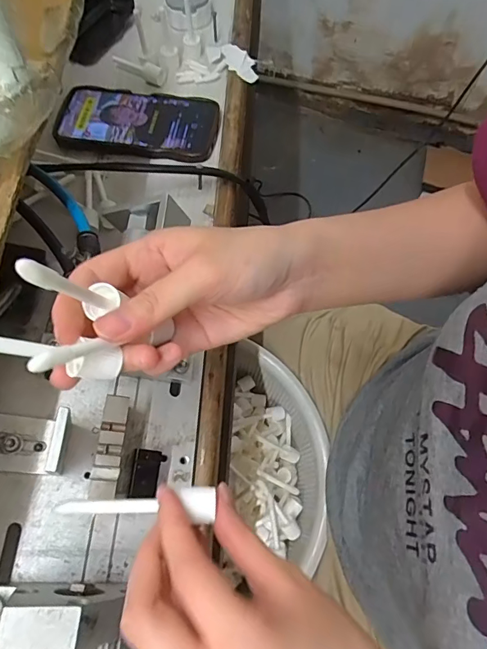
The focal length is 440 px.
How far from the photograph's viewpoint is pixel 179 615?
0.184m

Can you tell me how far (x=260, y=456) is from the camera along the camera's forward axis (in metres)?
0.546

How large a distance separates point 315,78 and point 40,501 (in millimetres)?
1550

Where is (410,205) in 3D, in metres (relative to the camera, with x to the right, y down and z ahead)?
(0.117, -0.083, 0.305)

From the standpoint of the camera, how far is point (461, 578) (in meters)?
0.207

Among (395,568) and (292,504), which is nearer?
(395,568)

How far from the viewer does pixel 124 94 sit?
48.0cm

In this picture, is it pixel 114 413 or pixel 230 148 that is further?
pixel 230 148

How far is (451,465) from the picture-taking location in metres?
0.228

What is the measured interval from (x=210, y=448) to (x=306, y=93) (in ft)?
4.939

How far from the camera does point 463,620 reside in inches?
7.97

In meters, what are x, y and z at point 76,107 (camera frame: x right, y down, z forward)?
(-0.181, -0.235, 0.474)

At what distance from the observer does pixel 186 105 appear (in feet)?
1.556

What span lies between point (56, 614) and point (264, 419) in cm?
37.7

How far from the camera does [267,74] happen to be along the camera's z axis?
1484 mm

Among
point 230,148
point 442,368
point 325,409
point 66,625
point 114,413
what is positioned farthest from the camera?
point 325,409

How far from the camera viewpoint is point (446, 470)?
0.231 metres

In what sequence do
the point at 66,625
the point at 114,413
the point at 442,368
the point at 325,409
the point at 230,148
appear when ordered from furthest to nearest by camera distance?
the point at 325,409
the point at 230,148
the point at 114,413
the point at 442,368
the point at 66,625

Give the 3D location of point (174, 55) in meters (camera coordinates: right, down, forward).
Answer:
(-0.079, -0.306, 0.496)

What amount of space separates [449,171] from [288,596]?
4.785 ft

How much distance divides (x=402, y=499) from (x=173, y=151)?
0.379 meters

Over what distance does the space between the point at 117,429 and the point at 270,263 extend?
0.152 m

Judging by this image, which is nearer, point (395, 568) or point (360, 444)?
point (395, 568)
